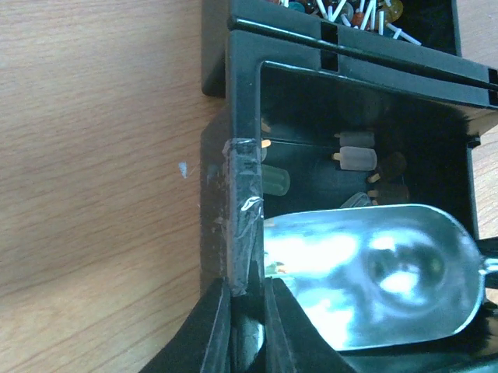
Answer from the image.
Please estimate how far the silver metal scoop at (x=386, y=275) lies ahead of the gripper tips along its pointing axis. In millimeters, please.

36

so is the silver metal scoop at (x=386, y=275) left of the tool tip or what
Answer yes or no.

no

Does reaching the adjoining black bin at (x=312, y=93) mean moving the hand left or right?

right

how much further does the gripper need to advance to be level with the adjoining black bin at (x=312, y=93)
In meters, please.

0.056

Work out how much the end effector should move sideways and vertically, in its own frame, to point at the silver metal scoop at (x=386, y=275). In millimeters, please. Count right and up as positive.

(63, -22)

